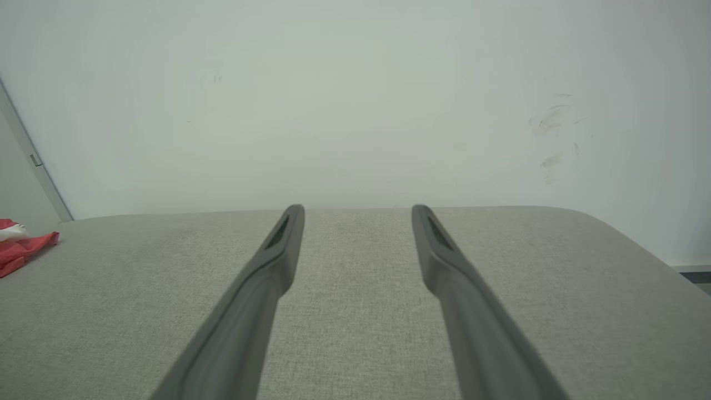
Say how far the surface at [112, 353] is from the surface at [496, 327]. Measure in inches. Roughly is fine.
13

Say how far the surface at [165, 37] is from the surface at [564, 90]. Measure in inches. Roughly is fine.
35

Say how far the surface at [616, 193] is from the surface at [86, 288]. Measure in inches. Roughly is fine.
40

distance camera the surface at [165, 37]
Measure in inches. Roughly is fine.
23

Which lies at a shorter distance from the camera: the surface at [496, 327] or the surface at [616, 193]?
surface at [496, 327]

What's the camera depth reading for the surface at [564, 90] in inches? Roughly is fine.
22

Could you estimate how far the surface at [112, 353] is from the camera in inches? Roughly is fine.
10

